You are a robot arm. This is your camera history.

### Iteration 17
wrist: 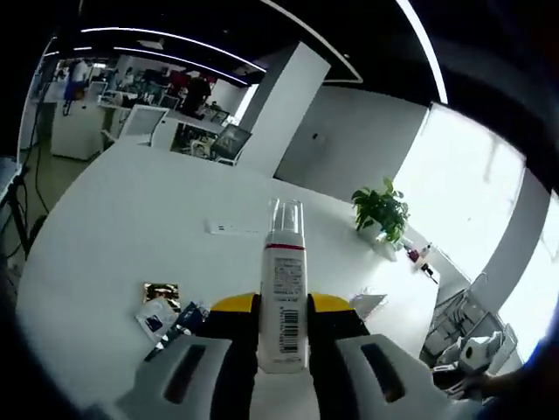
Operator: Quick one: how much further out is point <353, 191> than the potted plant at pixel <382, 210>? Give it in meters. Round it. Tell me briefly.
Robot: That's about 1.8m.
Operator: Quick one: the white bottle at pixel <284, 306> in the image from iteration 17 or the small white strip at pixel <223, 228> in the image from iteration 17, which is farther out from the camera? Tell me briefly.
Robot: Farther: the small white strip
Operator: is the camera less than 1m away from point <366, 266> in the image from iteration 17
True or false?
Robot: true

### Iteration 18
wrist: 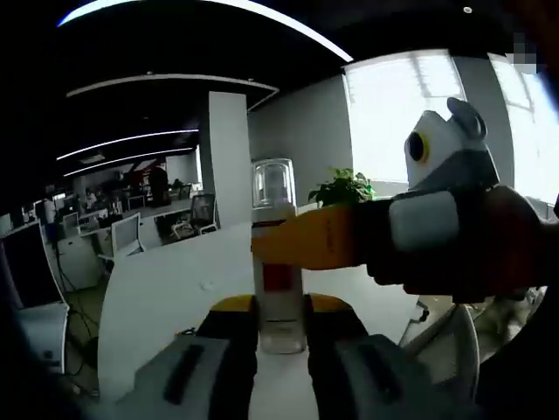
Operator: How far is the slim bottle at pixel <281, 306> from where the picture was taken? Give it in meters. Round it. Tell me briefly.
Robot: I'd say 0.1m.
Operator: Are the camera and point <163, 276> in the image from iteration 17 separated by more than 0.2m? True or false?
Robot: true
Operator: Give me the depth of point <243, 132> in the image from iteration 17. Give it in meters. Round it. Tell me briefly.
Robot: About 1.9m from the camera.
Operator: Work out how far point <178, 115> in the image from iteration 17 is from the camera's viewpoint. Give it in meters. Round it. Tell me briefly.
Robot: About 2.0m from the camera.
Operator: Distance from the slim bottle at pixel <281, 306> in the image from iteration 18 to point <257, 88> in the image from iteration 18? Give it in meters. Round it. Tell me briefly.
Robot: Best guess: 3.6m.
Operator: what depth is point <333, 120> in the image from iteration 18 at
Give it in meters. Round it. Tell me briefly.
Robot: The depth is 2.5m.
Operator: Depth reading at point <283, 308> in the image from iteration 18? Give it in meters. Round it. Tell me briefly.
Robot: It's roughly 0.1m from the lens.
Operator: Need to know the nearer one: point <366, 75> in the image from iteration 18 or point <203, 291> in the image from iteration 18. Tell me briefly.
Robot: Point <203, 291> in the image from iteration 18 is in front.
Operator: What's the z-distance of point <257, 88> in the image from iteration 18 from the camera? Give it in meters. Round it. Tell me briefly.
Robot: Looks like 2.9m.
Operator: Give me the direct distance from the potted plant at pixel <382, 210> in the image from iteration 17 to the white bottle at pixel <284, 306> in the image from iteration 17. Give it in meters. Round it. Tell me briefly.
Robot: The distance is about 1.0m.
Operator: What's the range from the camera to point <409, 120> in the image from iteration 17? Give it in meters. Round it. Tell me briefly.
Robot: Depth: 2.0m.
